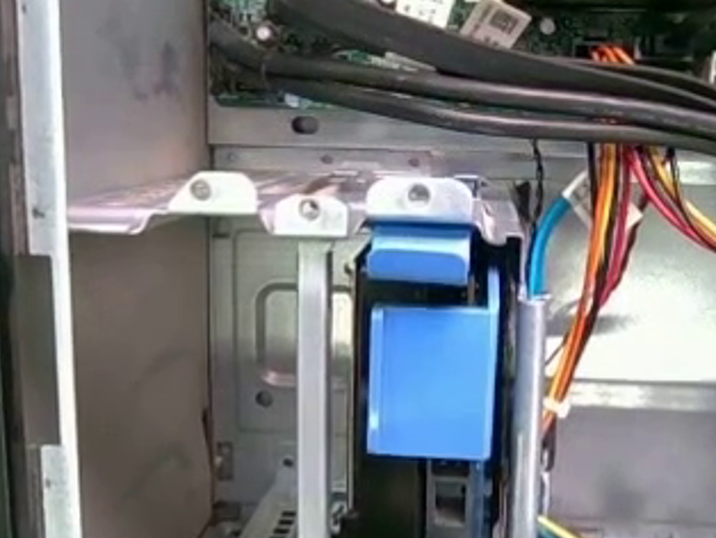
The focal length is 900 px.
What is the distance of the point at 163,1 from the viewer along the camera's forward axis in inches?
10.13

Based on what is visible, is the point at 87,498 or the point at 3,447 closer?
the point at 3,447

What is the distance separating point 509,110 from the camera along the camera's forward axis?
21.2cm

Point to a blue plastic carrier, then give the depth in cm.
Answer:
(434,388), 15.2 cm

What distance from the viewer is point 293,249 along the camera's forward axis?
1.021ft

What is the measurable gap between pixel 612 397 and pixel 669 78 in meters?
0.128

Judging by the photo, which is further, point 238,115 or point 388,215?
point 238,115

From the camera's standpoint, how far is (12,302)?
145 millimetres

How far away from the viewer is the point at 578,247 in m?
0.300

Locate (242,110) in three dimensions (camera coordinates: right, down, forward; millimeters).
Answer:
(-37, -52, 299)

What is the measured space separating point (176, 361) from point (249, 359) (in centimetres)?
4.1

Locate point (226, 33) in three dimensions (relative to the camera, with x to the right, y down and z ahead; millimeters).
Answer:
(-39, -71, 275)

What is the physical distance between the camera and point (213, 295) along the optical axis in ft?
1.034

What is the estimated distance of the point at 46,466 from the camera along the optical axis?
15.3cm

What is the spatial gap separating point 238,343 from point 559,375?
0.122 meters

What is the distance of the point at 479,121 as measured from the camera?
0.210 metres

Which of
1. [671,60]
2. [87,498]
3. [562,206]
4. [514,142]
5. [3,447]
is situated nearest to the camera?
[3,447]

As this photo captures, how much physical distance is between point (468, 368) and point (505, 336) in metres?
0.013
